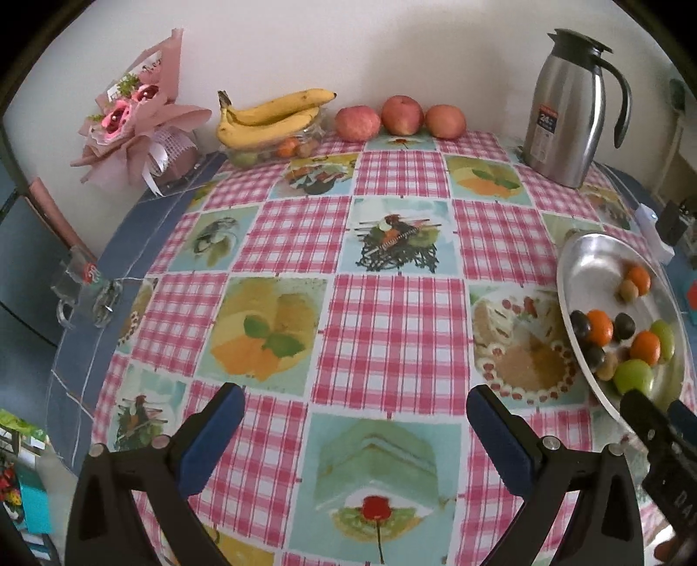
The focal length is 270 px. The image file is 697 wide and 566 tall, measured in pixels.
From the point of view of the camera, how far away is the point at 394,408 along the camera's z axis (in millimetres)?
189

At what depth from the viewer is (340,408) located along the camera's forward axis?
19.3 cm

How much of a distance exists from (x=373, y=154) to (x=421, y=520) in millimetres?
453

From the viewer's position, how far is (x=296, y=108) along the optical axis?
1.193 ft

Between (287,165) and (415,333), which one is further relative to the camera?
(287,165)

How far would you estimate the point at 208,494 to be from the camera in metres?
0.16

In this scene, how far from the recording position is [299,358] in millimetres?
219

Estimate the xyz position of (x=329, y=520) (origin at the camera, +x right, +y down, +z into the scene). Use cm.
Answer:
(-1.7, 15.3, 14.6)

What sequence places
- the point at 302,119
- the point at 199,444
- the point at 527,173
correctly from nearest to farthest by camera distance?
the point at 199,444
the point at 527,173
the point at 302,119

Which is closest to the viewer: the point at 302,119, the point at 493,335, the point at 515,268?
the point at 493,335

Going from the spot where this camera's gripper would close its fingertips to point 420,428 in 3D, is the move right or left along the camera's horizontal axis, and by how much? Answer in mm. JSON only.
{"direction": "right", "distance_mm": 50}

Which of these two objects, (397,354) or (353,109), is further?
(353,109)

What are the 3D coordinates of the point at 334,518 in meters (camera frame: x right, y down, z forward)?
(-0.013, 0.151, 0.147)

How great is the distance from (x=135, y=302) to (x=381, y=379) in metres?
0.35

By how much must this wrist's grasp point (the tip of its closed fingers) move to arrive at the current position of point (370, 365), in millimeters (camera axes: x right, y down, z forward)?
(14, 12, 78)

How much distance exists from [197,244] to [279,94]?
0.34m

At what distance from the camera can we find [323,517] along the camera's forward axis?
0.15 m

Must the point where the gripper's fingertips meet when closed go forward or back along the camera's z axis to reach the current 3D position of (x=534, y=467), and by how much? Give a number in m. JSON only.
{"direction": "back", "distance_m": 0.076}

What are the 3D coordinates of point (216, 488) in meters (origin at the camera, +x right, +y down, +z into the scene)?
(-0.112, 0.150, 0.161)

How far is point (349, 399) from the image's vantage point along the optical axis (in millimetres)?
197

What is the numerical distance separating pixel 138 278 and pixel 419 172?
0.44 m

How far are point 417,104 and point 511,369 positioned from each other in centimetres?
44.7

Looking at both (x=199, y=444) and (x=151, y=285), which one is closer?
(x=199, y=444)

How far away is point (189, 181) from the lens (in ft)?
1.46

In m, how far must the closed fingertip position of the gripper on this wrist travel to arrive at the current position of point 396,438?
0.08

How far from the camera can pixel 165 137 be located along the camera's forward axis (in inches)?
12.81

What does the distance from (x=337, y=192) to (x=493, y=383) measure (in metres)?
0.29
